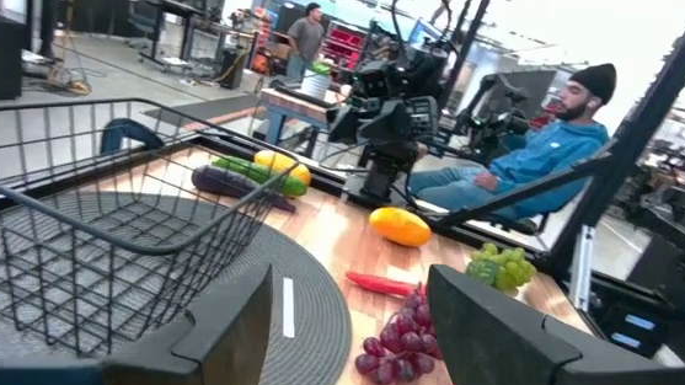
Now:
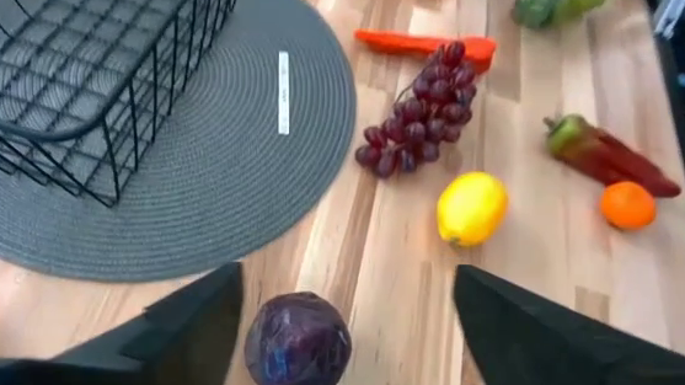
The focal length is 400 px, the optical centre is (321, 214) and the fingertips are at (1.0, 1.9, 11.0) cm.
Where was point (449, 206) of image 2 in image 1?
out of view
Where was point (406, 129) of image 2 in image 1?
[403, 338]
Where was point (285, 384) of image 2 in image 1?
out of view
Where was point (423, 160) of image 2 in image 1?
[420, 371]
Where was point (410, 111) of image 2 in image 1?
[404, 324]
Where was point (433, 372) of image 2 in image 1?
out of view
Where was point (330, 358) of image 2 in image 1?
out of view
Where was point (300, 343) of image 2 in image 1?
out of view
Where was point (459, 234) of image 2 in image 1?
out of view
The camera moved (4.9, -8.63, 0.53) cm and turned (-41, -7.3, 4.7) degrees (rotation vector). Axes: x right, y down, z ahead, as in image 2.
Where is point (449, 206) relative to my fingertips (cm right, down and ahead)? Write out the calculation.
Same point in image 1: out of view, so can't triangulate
Estimated depth ≈ 31.1 cm
Right of the camera = (x − centre x) × depth / focal length = (449 − 321) × 31.1 / 400 = 10.0 cm
Down from the camera = (y − centre y) × depth / focal length = (206 − 214) × 31.1 / 400 = -0.6 cm
From the fingertips = (right, down, depth) − fingertips = (10.0, -0.6, 31.1) − (1.0, 1.9, 11.0) = (9.0, -2.5, 20.1) cm
Between the fingers? no
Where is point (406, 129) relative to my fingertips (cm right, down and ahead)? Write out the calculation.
Same point in image 1: (403, 338)
Lens distortion: small
With the camera's turn undone = (403, 338) rotated by (41, 7.3, -4.7) degrees = (464, 26)
Disparity in y = 26 − 129 = -103 px
Pixels from centre = 26 − 214 = -188 px
Depth = (focal length × move down − pixels from centre × move ahead) / disparity = (400 × (-8.63) − (-188) × 0.53) / (-103) = (-3452 − (-99.64)) / (-103) = -3352.36 / (-103) = 32.5 cm
Right of the camera = (x − centre x) × depth / focal length = (406 − 321) × 32.5 / 400 = 6.9 cm
Down from the camera = (y − centre y) × depth / focal length = (129 − 214) × 32.5 / 400 = -6.9 cm
From the fingertips = (right, down, depth) − fingertips = (6.9, -6.9, 32.5) − (1.0, 1.9, 11.0) = (5.9, -8.8, 21.5) cm
Between the fingers? no
